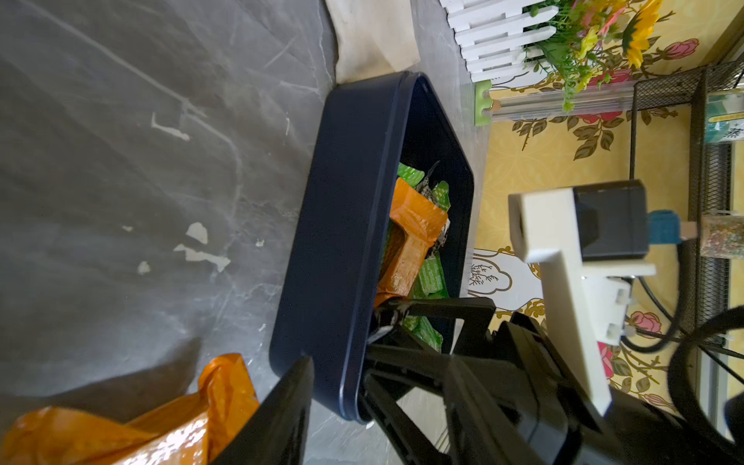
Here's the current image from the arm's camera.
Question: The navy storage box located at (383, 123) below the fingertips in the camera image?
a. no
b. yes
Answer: a

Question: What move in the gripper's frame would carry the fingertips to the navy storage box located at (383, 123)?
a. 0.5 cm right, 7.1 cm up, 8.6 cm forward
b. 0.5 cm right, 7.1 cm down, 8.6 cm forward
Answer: a

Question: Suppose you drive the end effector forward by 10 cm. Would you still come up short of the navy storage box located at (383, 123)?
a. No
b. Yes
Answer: a

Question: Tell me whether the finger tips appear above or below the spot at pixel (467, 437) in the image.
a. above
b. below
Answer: a

